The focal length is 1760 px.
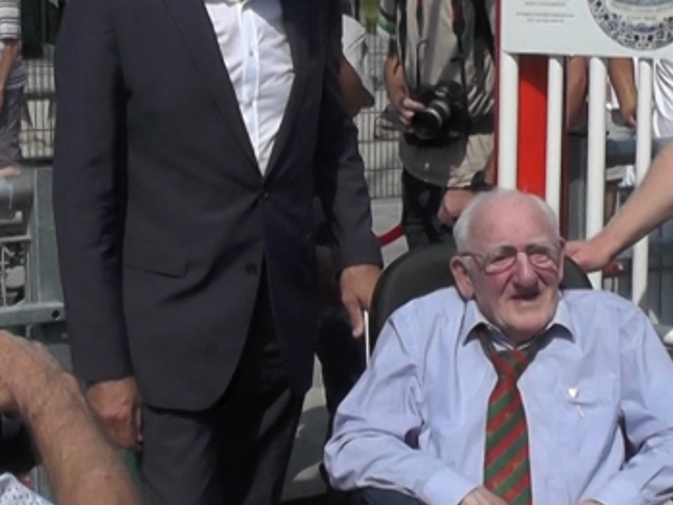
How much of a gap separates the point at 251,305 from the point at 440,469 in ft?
1.83

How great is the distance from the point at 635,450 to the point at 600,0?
1.22m

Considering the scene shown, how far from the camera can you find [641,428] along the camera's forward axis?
3816 mm

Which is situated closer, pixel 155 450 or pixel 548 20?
pixel 155 450

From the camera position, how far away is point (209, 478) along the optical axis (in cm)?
390

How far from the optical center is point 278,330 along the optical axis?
12.9 ft

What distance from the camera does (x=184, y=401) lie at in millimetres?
3809

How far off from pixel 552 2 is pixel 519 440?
4.35ft

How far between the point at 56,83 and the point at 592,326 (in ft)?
4.21

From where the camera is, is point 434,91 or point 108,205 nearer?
point 108,205

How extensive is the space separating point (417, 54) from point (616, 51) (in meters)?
1.31

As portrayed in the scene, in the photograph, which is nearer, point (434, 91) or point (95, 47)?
point (95, 47)

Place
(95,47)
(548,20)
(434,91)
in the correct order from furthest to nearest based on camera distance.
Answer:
(434,91) > (548,20) > (95,47)

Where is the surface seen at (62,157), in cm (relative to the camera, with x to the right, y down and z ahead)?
(-58, -20, 370)

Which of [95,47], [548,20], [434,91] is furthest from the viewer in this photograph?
[434,91]

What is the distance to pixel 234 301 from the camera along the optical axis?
12.5ft

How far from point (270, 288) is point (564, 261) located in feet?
2.21

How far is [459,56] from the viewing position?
5547 mm

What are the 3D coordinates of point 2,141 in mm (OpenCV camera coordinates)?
(-2111, -701, 11018)

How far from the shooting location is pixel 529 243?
3.82m

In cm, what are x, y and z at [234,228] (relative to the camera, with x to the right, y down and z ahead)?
(-22, -5, 380)

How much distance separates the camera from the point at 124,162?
3.81m

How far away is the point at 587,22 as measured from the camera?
4.48m
